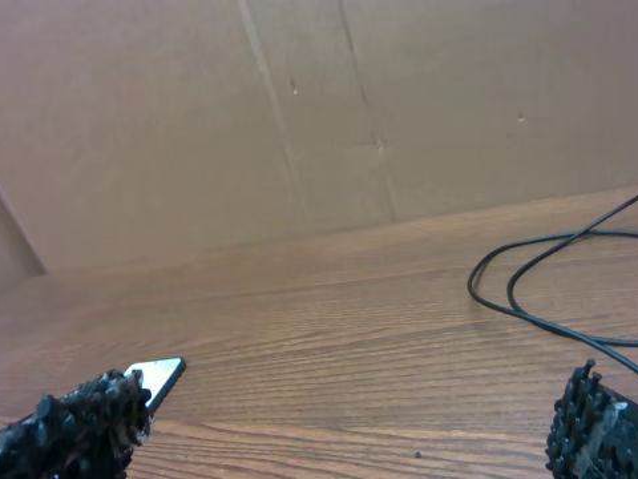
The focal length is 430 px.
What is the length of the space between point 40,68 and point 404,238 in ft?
2.27

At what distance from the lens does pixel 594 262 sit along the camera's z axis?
0.40 m

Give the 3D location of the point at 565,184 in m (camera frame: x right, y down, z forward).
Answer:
(0.322, -0.072, 0.537)

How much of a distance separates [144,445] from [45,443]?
374 mm

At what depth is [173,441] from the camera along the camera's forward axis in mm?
386

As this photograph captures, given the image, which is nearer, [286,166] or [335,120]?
[335,120]

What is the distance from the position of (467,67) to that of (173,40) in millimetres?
431

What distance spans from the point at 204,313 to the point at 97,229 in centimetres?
44.8

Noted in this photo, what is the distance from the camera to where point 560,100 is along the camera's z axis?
49.8cm

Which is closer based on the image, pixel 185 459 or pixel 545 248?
pixel 185 459

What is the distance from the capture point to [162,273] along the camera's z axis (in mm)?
781

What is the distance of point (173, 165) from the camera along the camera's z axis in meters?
0.76

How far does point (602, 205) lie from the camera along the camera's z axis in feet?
1.60

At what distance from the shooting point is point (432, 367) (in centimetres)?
35.4

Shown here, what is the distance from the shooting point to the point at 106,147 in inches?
31.52

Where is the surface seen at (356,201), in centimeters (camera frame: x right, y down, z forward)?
(6.0, -5.8, 66.2)

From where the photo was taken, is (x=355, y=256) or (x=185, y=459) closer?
(x=185, y=459)

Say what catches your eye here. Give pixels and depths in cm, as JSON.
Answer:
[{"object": "brown cardboard wall", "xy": [332, 107], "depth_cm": 61.1}]
